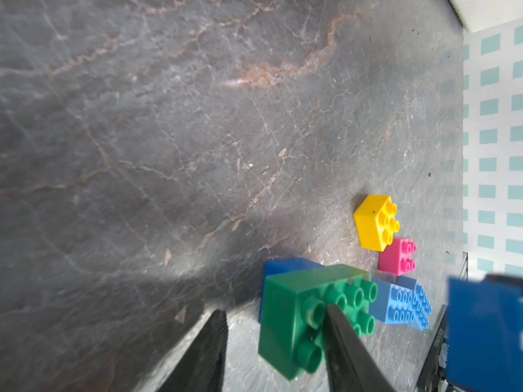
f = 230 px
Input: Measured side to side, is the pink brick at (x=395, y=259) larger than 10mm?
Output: yes
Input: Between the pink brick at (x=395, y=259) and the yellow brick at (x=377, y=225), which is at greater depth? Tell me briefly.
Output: The pink brick is more distant.
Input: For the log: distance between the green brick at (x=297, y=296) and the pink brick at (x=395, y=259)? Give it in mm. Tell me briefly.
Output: Close to 166mm.
